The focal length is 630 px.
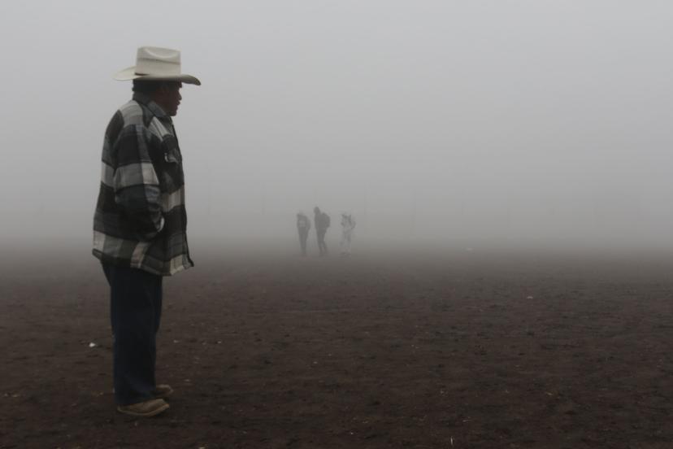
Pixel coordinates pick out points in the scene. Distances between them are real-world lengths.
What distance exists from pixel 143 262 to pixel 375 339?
11.9 feet

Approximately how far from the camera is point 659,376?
17.7 ft

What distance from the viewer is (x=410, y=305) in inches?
420

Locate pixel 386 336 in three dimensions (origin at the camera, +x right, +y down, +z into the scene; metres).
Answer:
(0.60, 1.34, 7.58)

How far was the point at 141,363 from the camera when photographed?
4484mm

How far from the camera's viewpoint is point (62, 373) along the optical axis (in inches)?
222

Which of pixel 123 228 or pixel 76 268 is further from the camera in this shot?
pixel 76 268

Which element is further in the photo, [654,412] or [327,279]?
[327,279]

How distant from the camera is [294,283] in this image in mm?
15070

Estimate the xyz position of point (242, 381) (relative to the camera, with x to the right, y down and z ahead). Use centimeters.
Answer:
(-80, 134, 539)

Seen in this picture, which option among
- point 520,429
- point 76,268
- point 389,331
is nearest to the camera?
point 520,429

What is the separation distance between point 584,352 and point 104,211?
480 centimetres

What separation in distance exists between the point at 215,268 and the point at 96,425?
16.8m

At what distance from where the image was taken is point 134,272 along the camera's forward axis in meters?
4.41

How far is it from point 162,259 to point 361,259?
21.7m

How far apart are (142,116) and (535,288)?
10787mm

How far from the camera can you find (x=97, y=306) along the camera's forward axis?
34.9ft

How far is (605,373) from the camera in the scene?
550 centimetres

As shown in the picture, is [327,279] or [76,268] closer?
[327,279]

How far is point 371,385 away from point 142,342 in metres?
1.88

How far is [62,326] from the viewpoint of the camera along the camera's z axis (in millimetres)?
8328

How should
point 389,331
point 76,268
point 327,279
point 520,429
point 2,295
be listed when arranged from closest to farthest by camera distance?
point 520,429
point 389,331
point 2,295
point 327,279
point 76,268

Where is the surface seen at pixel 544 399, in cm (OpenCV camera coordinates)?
(155, 131, 473)
